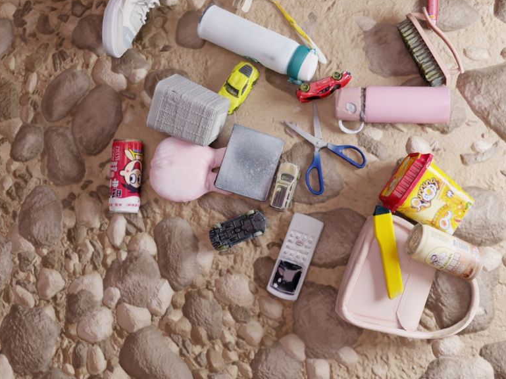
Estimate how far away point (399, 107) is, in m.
1.034
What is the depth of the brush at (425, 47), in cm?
107.8
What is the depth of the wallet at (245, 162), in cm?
107.7
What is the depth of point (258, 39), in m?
1.067
